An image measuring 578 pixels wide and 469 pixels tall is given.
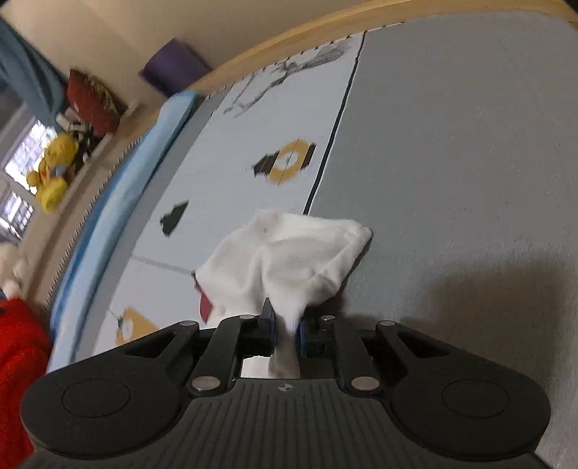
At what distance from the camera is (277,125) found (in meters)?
0.34

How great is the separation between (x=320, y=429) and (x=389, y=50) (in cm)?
44.1

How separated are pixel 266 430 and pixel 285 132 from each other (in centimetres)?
32.8

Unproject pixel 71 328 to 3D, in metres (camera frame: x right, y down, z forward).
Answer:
(-0.464, 0.186, 0.423)

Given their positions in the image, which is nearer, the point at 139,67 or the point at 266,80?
the point at 266,80

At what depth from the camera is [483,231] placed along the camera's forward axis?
0.13 m

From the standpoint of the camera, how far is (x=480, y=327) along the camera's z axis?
111 mm

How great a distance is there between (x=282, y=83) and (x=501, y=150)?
396 millimetres

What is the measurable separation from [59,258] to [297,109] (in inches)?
44.49

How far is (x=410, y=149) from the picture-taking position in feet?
0.65

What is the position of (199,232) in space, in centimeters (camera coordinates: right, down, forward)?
(-10.3, -1.1, 31.1)

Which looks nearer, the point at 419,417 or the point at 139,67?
the point at 419,417

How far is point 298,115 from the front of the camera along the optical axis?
326 millimetres

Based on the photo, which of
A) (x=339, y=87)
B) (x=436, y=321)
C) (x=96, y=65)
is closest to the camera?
(x=436, y=321)

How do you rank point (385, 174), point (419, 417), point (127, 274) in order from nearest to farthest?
1. point (419, 417)
2. point (385, 174)
3. point (127, 274)

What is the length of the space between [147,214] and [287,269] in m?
0.41

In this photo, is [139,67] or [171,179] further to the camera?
[139,67]

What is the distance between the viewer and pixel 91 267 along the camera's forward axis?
47.3 cm

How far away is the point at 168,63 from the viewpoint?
0.83 metres

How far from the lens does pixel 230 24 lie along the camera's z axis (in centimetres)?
71.1

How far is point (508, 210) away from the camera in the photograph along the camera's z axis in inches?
5.03

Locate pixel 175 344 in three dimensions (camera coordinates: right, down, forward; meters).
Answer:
(-0.034, 0.031, 0.073)
